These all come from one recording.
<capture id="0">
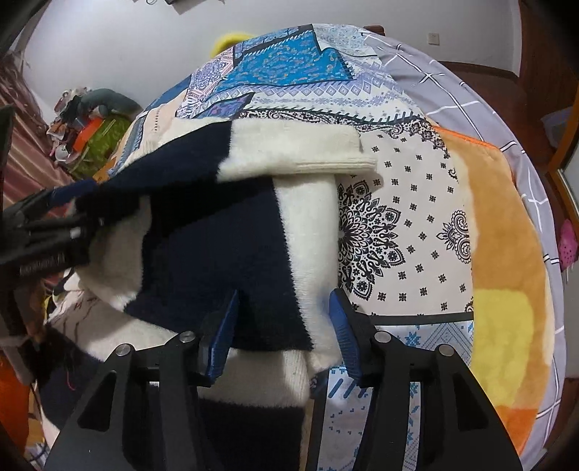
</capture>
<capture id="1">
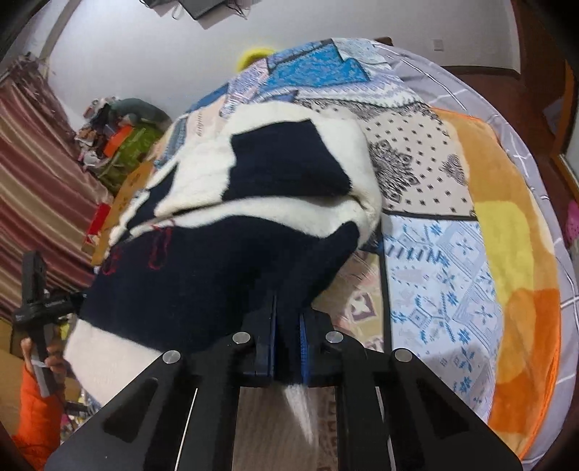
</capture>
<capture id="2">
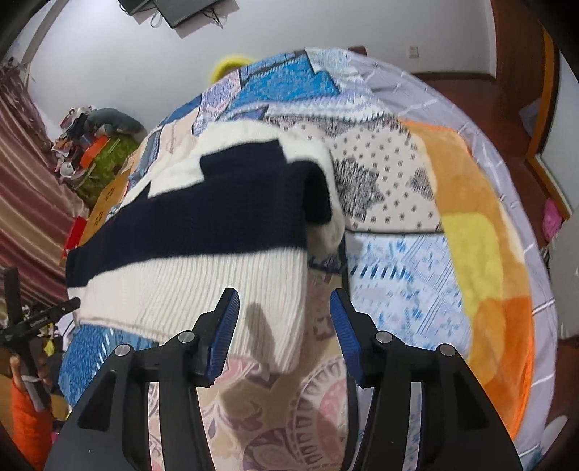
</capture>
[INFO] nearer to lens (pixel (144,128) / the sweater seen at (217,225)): the sweater seen at (217,225)
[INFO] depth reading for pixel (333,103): 14.1 inches
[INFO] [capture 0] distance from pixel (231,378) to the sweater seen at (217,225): 3.6 inches
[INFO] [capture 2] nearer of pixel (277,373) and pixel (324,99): pixel (277,373)
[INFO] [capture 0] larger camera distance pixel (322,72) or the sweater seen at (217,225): pixel (322,72)
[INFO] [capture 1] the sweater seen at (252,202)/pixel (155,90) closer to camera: the sweater seen at (252,202)
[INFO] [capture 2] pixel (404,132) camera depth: 10.6 inches
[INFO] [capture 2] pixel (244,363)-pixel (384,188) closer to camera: pixel (244,363)
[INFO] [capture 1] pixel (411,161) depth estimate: 9.1 inches
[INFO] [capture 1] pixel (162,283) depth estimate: 5.6 inches
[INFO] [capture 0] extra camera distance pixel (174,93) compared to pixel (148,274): 16.9 inches
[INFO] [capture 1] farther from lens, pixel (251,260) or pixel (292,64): pixel (292,64)
